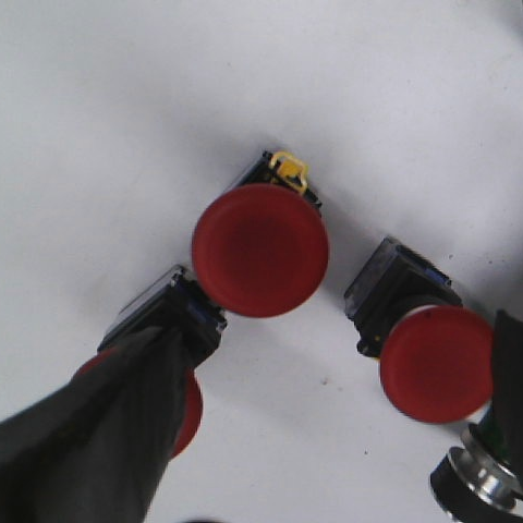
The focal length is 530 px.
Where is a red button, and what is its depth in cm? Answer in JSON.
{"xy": [260, 247], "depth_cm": 14.9}
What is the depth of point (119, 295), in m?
0.222
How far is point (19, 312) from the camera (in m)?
0.219
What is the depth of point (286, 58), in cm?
20.8
